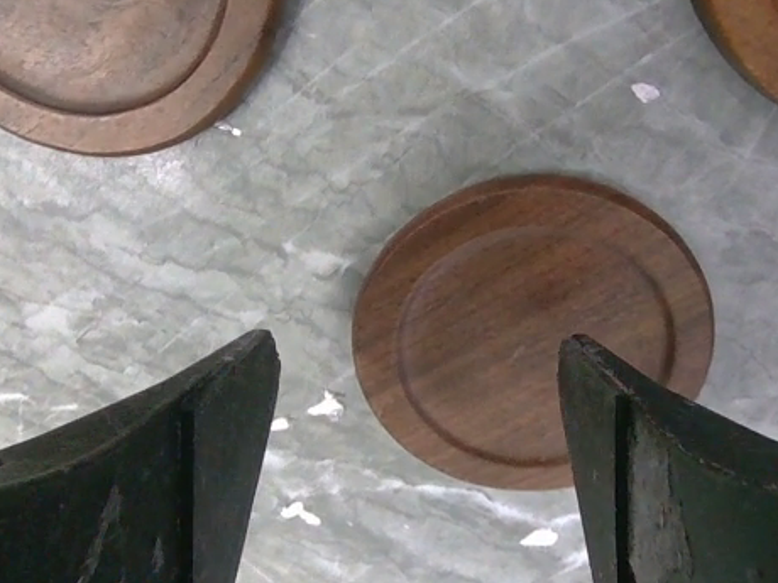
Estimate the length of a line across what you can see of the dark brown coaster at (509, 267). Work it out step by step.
Physical size ≈ 8.9 cm
Opposite edges: (385, 427), (668, 226)
Size in pixels = sqrt((668 - 385)^2 + (427 - 226)^2) = 347 px
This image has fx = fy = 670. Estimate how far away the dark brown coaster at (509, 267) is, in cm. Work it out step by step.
Depth = focal length * physical size / size in pixels = 670 * 8.9 / 347 = 17.2 cm
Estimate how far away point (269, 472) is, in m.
0.194
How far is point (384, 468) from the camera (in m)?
0.192
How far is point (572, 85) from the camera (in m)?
0.145
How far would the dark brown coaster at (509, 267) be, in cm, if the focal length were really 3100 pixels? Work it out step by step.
Depth = focal length * physical size / size in pixels = 3100 * 8.9 / 347 = 79.5 cm
